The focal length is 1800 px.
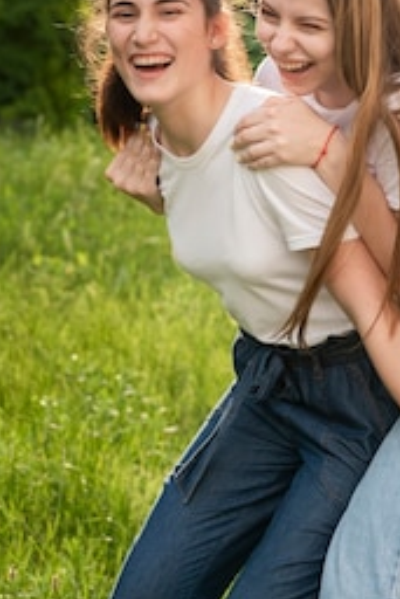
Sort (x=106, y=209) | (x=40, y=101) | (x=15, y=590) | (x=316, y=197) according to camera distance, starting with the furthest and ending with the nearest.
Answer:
(x=40, y=101), (x=106, y=209), (x=15, y=590), (x=316, y=197)

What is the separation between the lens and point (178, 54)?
2.88 m

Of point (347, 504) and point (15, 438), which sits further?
point (15, 438)

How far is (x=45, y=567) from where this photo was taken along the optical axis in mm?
4028

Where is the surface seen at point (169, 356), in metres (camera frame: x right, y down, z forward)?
(-0.10, 0.18, 5.66)

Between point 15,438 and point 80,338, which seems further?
point 80,338

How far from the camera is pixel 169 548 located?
114 inches

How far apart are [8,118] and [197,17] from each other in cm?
904

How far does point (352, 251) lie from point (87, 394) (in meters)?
2.63

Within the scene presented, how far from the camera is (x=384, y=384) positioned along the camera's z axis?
2805 mm

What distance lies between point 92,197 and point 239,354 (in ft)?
16.0

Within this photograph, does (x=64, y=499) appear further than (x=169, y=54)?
Yes

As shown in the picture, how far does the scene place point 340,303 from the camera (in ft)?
8.97

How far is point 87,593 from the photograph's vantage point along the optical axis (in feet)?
12.9

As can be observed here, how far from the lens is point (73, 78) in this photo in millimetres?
12482

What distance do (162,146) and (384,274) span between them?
1.57ft

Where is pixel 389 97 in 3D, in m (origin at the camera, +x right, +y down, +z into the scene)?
(0.29, -0.31, 2.73)

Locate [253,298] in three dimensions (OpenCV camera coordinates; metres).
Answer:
(0.09, 0.00, 2.87)

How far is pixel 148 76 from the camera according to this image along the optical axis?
289 cm

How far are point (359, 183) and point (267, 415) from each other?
1.60ft

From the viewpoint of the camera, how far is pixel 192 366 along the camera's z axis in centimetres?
562

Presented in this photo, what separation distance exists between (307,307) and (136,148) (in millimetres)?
537

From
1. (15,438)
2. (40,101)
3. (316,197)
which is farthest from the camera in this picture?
(40,101)
